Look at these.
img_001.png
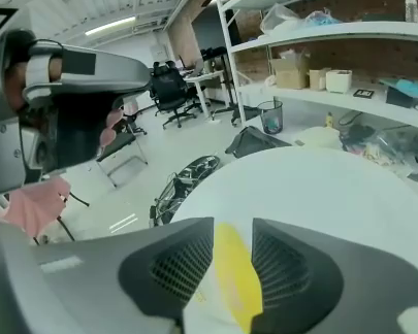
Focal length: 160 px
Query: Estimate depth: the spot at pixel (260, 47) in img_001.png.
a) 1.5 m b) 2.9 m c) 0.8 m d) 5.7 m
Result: a)
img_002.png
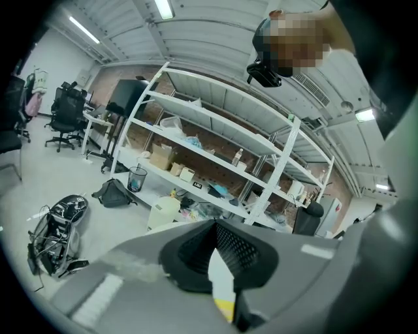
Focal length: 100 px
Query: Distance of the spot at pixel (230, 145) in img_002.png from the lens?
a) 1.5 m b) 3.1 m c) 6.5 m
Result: a)
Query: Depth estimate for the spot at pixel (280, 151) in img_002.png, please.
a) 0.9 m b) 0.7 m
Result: a)
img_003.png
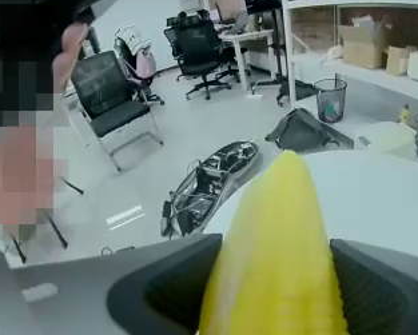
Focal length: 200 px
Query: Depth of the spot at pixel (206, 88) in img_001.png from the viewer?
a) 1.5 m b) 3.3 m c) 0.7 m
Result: b)
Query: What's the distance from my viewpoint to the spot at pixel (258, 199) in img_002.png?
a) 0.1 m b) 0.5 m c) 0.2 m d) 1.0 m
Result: d)
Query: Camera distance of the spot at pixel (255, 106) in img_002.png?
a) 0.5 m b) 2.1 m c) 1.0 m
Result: c)
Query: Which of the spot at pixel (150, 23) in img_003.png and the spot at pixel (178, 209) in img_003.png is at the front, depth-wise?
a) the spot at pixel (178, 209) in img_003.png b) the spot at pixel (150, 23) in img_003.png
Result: a)
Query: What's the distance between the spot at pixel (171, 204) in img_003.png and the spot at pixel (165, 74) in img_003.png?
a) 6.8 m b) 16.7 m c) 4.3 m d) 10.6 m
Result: c)
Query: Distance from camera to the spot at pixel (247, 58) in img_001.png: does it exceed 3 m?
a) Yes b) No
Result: b)
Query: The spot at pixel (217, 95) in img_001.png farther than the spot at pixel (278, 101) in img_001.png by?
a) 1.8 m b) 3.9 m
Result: a)
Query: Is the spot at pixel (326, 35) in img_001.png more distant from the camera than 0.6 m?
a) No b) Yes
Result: b)
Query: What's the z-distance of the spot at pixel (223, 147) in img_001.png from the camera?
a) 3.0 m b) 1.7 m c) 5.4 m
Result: b)
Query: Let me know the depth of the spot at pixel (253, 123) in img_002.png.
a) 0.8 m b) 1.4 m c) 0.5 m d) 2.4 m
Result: b)
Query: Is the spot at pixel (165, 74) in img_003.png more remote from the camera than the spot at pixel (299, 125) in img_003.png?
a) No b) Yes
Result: b)
